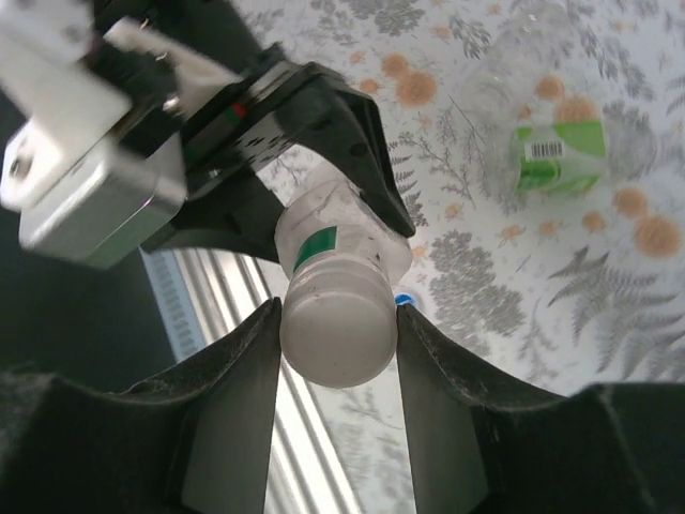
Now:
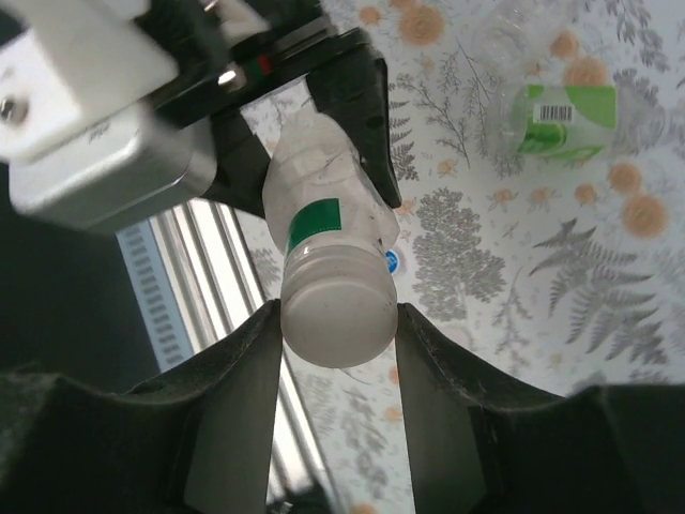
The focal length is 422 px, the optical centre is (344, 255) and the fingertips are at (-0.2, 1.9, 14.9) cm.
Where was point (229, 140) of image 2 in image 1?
[243, 195]
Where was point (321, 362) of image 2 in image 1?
[326, 380]
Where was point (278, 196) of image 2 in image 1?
[287, 236]
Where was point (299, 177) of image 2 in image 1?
[303, 214]
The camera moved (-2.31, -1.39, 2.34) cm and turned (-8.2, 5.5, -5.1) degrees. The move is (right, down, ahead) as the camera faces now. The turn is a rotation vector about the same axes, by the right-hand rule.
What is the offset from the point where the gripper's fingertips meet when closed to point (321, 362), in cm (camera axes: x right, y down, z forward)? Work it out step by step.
In image 1: (326, 380)
Lens distortion: small
Corrected for the turn = (326, 380) rotated by (8.2, -5.5, 5.1) degrees = (278, 314)
Disparity in y = 314 - 362 = -48 px
Pixels from centre = 314 - 255 = 59 px
Depth = (focal length * move down - pixels from centre * move ahead) / disparity = (422 * (-1.39) - 59 * 2.34) / (-48) = (-586.58 - 138.06) / (-48) = -724.64 / (-48) = 15.1 cm
Right of the camera = (x - centre x) * depth / focal length = (321 - 344) * 15.1 / 422 = -0.8 cm
Down from the camera = (y - centre y) * depth / focal length = (362 - 255) * 15.1 / 422 = 3.8 cm
From the fingertips = (right, down, depth) - fingertips = (-0.8, 3.8, 15.1) - (-0.2, 1.9, 14.9) = (-0.6, 1.9, 0.2) cm
Between the fingers? maybe
